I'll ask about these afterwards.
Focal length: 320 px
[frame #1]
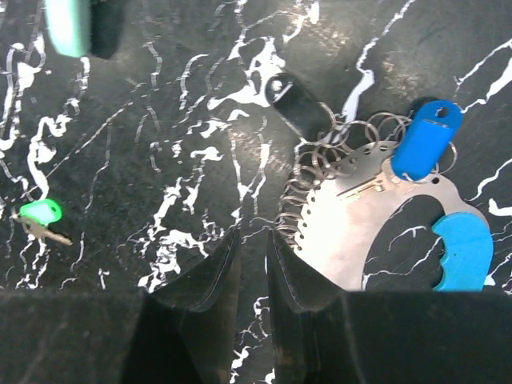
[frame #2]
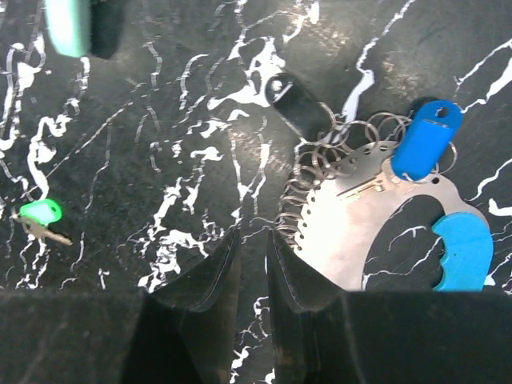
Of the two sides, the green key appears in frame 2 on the left.
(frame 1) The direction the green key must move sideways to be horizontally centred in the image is right.
